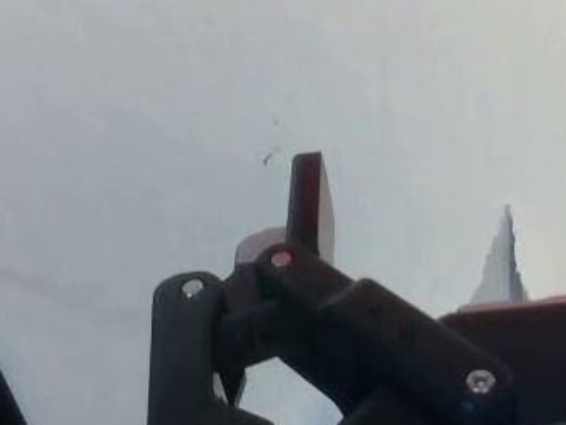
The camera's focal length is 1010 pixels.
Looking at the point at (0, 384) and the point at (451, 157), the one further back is the point at (0, 384).
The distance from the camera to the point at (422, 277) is 68.3 cm.
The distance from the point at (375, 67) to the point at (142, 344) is 28.5 cm.
